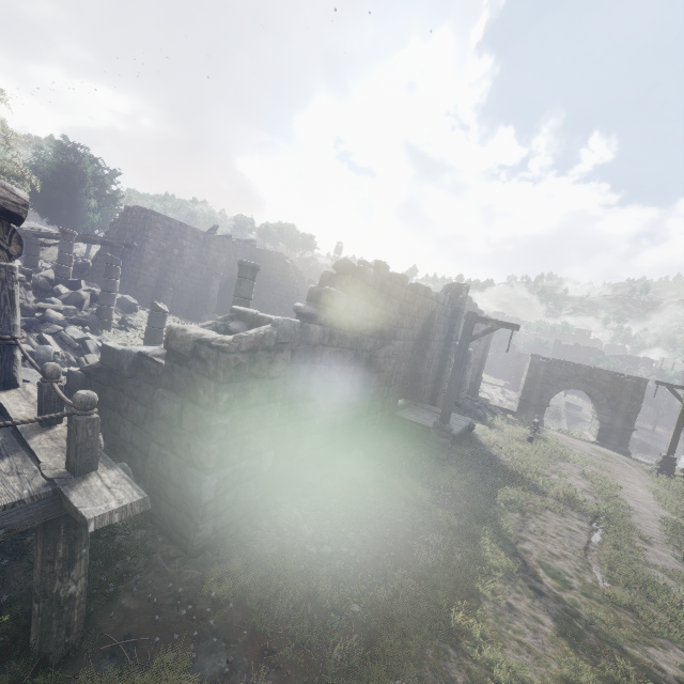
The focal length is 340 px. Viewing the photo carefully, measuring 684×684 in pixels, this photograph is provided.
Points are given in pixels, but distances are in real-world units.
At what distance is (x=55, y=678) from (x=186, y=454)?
2398 millimetres

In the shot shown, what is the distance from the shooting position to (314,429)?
7.88m

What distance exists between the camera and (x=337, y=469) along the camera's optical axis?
8578mm

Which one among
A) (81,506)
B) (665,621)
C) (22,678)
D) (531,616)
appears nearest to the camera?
(81,506)

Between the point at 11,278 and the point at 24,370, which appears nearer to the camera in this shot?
the point at 11,278

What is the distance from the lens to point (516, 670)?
13.5 feet

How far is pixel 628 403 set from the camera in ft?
82.2

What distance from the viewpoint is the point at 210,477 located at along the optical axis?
4.84 metres

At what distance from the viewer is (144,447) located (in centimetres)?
613

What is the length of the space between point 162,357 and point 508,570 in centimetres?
722

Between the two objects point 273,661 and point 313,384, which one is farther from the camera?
point 313,384

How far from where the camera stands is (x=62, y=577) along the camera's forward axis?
10.7ft

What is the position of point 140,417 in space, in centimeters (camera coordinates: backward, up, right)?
(-622, -137, -366)

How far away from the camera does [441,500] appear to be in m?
8.34

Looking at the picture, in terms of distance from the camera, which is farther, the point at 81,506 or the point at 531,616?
the point at 531,616

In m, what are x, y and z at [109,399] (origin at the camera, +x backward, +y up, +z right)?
(-6.80, -1.14, -4.62)

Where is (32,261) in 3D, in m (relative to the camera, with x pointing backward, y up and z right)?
(-15.81, 3.73, -14.31)

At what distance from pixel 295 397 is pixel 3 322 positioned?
4424mm

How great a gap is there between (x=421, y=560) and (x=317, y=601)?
2161mm

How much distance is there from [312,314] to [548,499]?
27.0 ft

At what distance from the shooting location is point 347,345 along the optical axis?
830 centimetres

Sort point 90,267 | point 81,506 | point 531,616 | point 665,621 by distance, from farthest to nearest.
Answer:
point 90,267 > point 665,621 > point 531,616 > point 81,506

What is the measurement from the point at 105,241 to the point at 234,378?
1787cm
